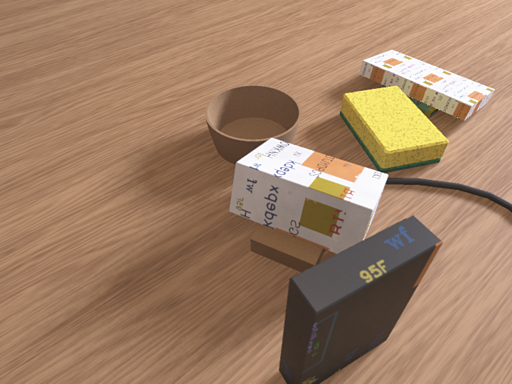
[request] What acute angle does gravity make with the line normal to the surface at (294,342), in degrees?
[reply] 90
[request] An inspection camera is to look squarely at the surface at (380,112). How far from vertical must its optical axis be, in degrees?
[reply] 0
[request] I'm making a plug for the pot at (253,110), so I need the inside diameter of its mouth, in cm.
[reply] 9.5
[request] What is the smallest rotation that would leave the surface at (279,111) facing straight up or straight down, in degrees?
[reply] 79
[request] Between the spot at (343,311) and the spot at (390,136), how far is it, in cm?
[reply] 25.7
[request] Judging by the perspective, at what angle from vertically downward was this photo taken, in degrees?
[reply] 43
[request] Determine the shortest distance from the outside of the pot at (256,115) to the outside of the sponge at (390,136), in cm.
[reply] 6.3
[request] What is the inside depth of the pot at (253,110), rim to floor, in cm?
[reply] 3.8
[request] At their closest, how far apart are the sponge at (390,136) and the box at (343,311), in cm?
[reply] 16.1
